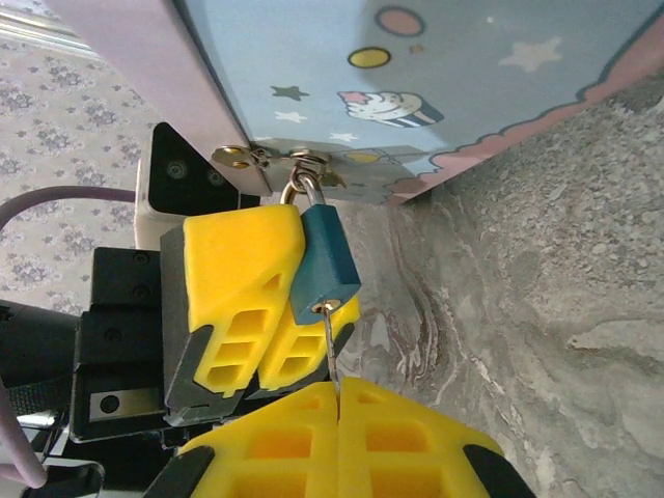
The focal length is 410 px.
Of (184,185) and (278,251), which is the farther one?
(184,185)

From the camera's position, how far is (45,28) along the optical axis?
67.1cm

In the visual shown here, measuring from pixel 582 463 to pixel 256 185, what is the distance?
12.8 centimetres

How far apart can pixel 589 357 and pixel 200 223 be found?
98 millimetres

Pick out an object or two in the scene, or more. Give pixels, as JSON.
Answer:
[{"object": "brass hasp", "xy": [272, 158]}, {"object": "key", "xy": [330, 348]}, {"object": "padlock", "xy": [324, 263]}, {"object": "tin", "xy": [436, 73]}]

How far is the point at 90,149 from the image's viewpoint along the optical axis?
702 mm

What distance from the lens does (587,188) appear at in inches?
3.96

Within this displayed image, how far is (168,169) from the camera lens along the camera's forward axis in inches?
6.35

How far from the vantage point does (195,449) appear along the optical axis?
0.064 meters

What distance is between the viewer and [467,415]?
13.3 cm

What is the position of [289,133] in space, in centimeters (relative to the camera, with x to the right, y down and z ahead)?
(-1.1, -2.8, 9.9)

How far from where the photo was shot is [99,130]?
27.89 inches

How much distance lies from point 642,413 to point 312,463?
2.77 inches

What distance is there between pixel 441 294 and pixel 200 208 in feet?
0.336

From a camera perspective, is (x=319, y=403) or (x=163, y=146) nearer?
(x=319, y=403)

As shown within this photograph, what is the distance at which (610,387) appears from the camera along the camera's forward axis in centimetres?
8.9

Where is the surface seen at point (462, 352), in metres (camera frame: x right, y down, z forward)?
(0.044, 0.036, 0.140)

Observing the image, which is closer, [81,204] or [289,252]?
[289,252]
